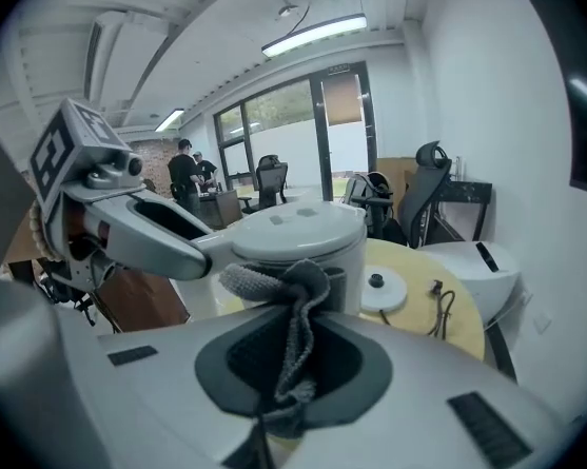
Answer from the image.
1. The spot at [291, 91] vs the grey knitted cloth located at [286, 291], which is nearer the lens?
grey knitted cloth located at [286, 291]
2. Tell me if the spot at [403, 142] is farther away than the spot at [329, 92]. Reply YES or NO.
NO
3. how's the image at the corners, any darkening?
yes, dark vignetting at the corners
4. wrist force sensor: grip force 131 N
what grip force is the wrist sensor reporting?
131 N
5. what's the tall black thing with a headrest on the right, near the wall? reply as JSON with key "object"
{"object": "office chair"}
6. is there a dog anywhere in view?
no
